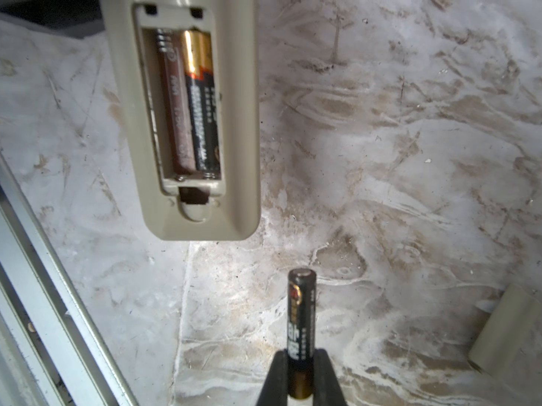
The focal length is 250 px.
I'm trying to figure out the layout here. Is the cream battery cover seen at (505,328) on the left or the right of the remote control in the photo?
right
to bring the cream battery cover seen at (505,328) to the remote control, closer to camera or farther from camera?
closer
To get to the remote control, does the cream battery cover seen at (505,328) need to travel up or down in the frame?
up
